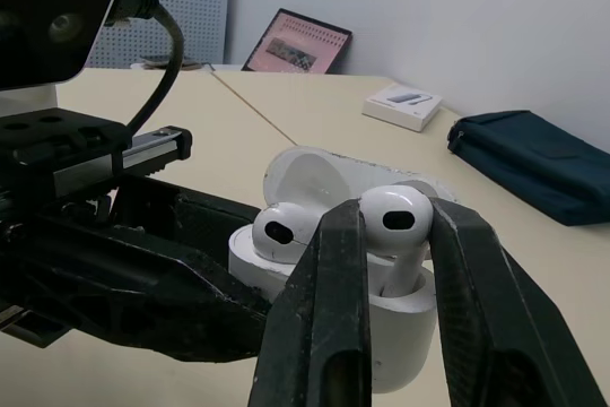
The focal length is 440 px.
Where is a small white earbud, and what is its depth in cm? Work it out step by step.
Pixel: (284, 228)
Endpoints: (266, 259), (296, 205)
Apparent size = √((296 - 266)² + (259 - 205)²) = 62 px
True size ≈ 1.5 cm
Distance from the camera = focal length × true size / apparent size = 440 × 1.5 / 62 = 10.6 cm
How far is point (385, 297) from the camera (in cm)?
9.5
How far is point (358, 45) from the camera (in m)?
1.001
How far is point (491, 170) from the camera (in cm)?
57.3
